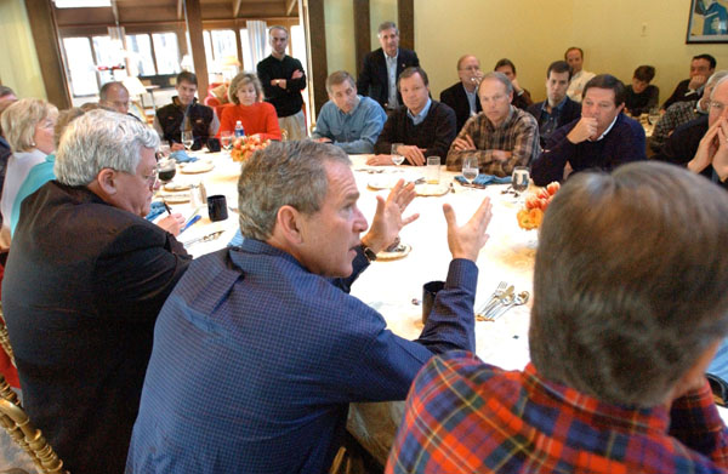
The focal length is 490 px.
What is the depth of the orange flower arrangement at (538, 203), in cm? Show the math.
Edges: (552, 182), (527, 230)
Physical size ≈ 18.4 cm
Size in pixels = sqrt((552 - 527)^2 + (230 - 182)^2) = 54 px
Depth = focal length * physical size / size in pixels = 490 * 18.4 / 54 = 167.0 cm
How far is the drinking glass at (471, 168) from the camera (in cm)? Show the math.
Edges: (470, 153), (470, 184)
Physical size ≈ 15.0 cm
Size in pixels = 184 - 153 = 31 px
Depth = focal length * physical size / size in pixels = 490 * 15.0 / 31 = 237.1 cm
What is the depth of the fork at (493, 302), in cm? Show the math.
Edges: (505, 282), (478, 317)
Physical size ≈ 12.8 cm
Size in pixels = sqrt((505 - 478)^2 + (317 - 282)^2) = 44 px
Depth = focal length * physical size / size in pixels = 490 * 12.8 / 44 = 142.5 cm
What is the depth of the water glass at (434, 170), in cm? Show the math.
Edges: (434, 156), (432, 184)
Physical size ≈ 15.0 cm
Size in pixels = sqrt((434 - 432)^2 + (184 - 156)^2) = 28 px
Depth = focal length * physical size / size in pixels = 490 * 15.0 / 28 = 262.5 cm
